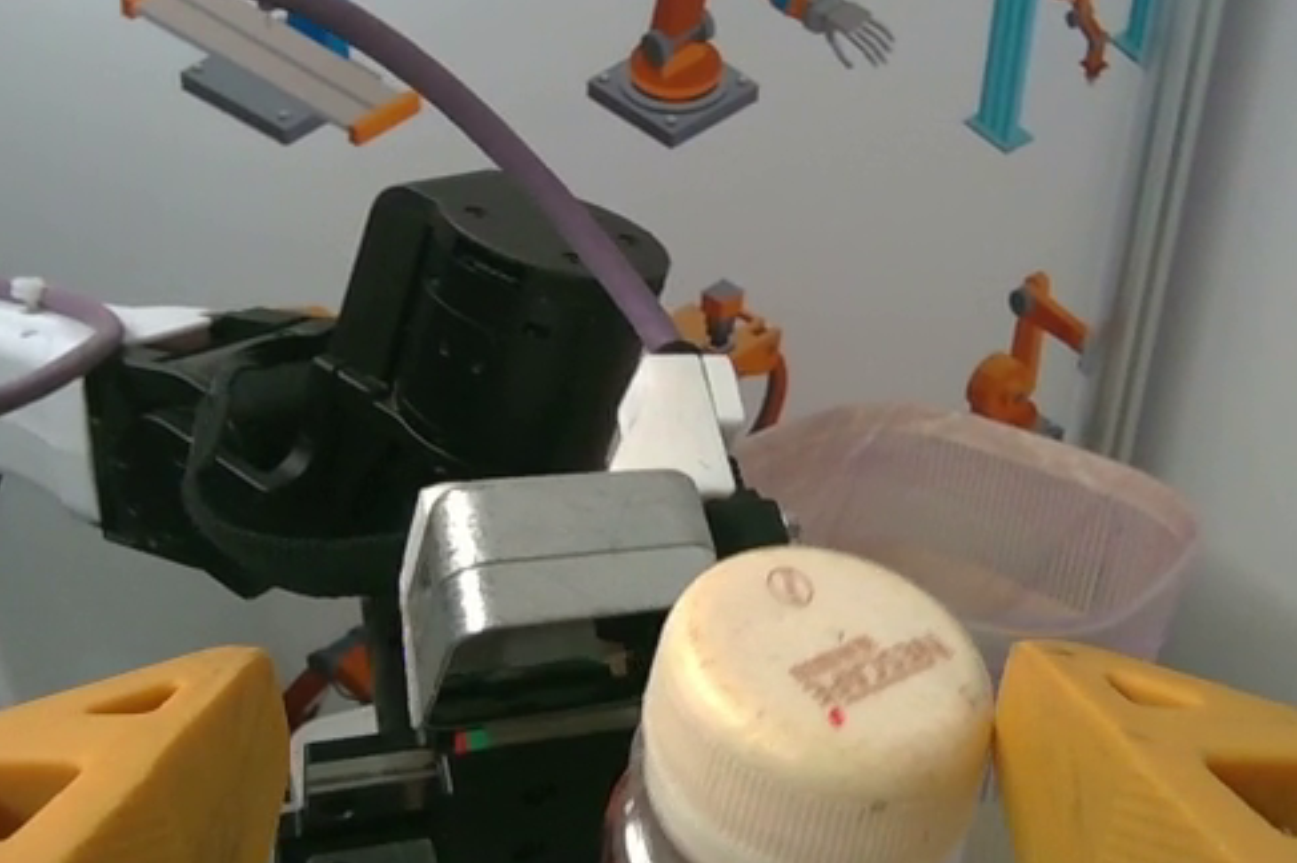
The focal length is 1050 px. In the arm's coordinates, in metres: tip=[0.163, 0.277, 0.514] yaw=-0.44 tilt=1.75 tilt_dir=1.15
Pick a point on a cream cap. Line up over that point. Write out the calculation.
Cream cap: pixel (824, 699)
Going straight down, the gripper lands at: (627, 846)
Gap right in the picture ≈ 0.015 m
Gap up in the picture ≈ -0.004 m
Picture right, in the arm's axes = (cos(yaw), sin(yaw)) = (cos(-0.44), sin(-0.44)) = (0.905, -0.426)
Picture up, in the arm's axes = (-sin(yaw), cos(yaw)) = (0.426, 0.905)
Move = gap right × picture right + gap up × picture up = 0.015 × (0.905, -0.426) + (-0.004) × (0.426, 0.905) = (0.012, -0.010) m
Goal = tip + move = (0.163, 0.277) + (0.012, -0.010) = (0.175, 0.267) m
Length of the move = √(0.012² + (-0.010)²) = 0.016 m
Already lined up (within 0.02 m)? 0.016 < 0.02, so yes
